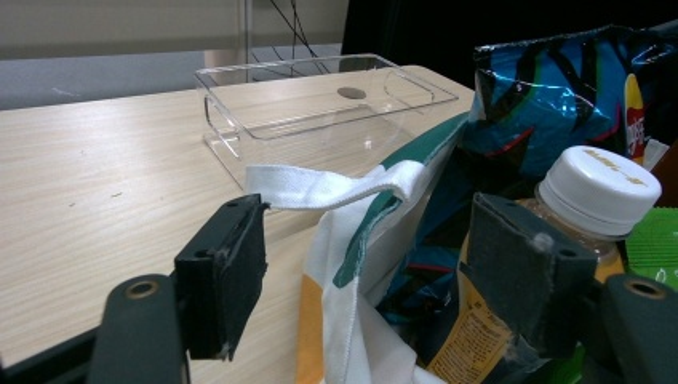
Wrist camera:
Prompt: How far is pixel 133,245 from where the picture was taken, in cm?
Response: From the lens, pixel 133,245 is about 27.0 cm away.

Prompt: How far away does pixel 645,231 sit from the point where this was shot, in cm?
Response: The distance from the camera to pixel 645,231 is 13.4 cm.

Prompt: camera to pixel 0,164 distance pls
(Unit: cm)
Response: In camera coordinates, pixel 0,164 has a depth of 32.1 cm.

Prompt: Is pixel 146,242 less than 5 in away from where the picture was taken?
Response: No

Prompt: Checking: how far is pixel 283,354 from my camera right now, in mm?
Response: In camera coordinates, pixel 283,354 has a depth of 223 mm.

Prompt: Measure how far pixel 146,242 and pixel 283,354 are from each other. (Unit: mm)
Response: Measured in 3D, the distance from pixel 146,242 to pixel 283,354 is 144 mm.

